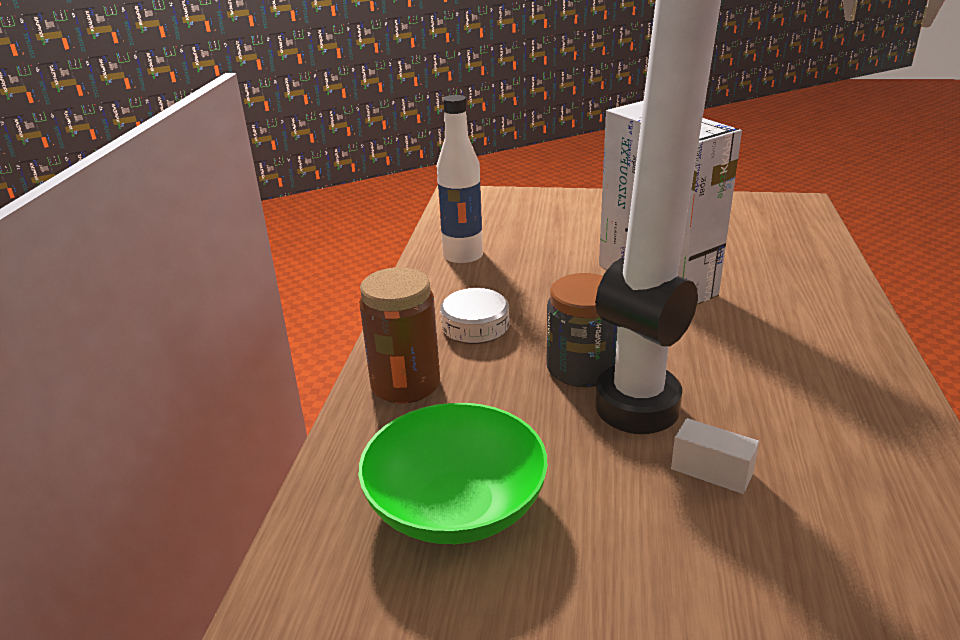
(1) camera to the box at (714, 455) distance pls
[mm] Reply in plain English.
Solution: In camera coordinates, the box at (714, 455) has a depth of 715 mm.
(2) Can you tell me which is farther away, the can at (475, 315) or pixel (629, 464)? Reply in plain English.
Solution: Given the can at (475, 315) and pixel (629, 464), the farther one from the lens is the can at (475, 315).
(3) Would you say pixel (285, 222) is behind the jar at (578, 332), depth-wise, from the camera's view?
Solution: Yes.
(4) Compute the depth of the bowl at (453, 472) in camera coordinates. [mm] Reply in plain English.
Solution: From where the picture was taken, the bowl at (453, 472) is about 752 mm away.
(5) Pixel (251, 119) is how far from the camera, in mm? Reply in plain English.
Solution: Pixel (251, 119) has a depth from the camera of 3366 mm.
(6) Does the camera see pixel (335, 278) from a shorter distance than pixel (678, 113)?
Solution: No.
